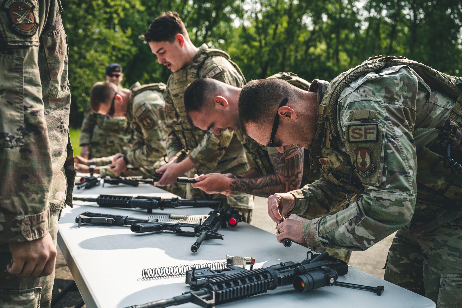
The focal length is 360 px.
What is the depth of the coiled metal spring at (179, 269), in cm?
159.2
